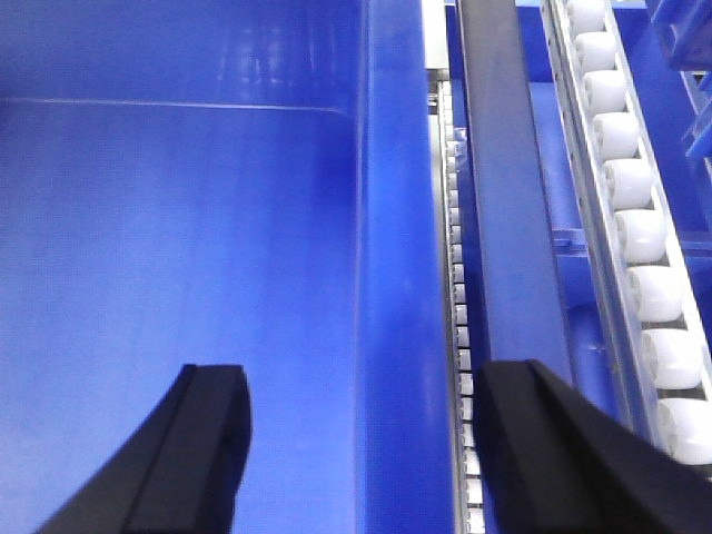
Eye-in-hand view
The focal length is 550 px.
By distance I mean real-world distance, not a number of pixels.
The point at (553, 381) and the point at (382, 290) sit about 7.8 centimeters from each other.
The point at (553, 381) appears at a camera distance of 10.3 centimeters.
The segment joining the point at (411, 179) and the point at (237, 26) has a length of 14.0 centimeters.
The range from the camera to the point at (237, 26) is 27.2 centimeters.
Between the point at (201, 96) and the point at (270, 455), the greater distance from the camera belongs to the point at (201, 96).
